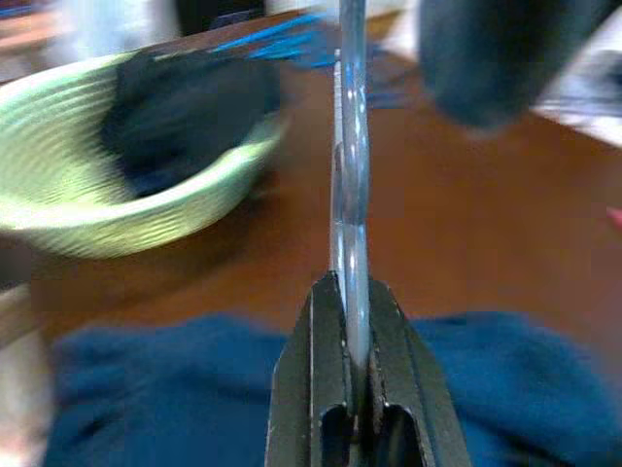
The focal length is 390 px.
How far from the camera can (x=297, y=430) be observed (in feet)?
0.198

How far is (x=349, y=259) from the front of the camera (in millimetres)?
80

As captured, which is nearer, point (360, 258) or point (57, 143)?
point (360, 258)

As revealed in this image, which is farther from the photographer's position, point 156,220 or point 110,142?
point 110,142

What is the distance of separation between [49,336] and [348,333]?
33.8 cm

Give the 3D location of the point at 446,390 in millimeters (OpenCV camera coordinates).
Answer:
(24, 29, 68)

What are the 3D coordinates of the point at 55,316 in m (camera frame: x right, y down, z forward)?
(-0.224, 0.078, 0.330)

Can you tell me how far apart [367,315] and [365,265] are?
0.42 inches

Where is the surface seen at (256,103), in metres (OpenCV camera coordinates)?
(-0.053, -0.118, 0.361)

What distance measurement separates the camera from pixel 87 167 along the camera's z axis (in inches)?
17.15

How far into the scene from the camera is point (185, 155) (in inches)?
14.03

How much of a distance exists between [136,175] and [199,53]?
0.163 meters

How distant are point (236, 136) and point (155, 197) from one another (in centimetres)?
9.4

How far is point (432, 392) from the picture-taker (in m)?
0.066

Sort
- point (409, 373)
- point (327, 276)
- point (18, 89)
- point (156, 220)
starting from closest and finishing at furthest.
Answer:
point (409, 373) < point (327, 276) < point (156, 220) < point (18, 89)

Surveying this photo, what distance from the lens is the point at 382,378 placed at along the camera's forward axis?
2.59 inches

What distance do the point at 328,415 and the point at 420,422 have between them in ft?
0.048

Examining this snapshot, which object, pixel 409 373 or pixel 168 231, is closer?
pixel 409 373

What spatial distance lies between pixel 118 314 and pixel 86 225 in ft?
0.311

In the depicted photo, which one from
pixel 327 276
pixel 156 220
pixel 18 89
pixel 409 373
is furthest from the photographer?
pixel 18 89

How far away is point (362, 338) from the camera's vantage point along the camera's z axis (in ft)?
0.243

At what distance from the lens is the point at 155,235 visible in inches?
13.56

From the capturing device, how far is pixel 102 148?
16.66 inches
